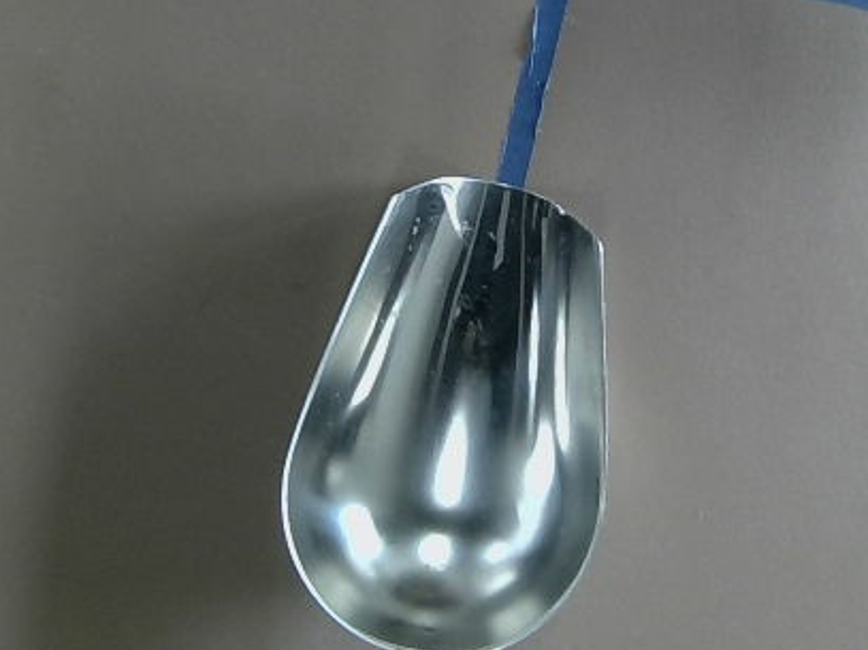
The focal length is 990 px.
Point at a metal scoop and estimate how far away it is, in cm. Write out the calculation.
Pixel: (444, 461)
Opposite edges: (294, 434), (594, 534)
Apparent size = sqrt((594 - 294)^2 + (534 - 434)^2) = 316 px
Actual size ≈ 9.8 cm
Depth = focal length * actual size / apparent size = 990 * 9.8 / 316 = 30.7 cm
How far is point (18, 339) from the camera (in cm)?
33.7
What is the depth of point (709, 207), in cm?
34.0
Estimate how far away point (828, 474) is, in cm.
34.6
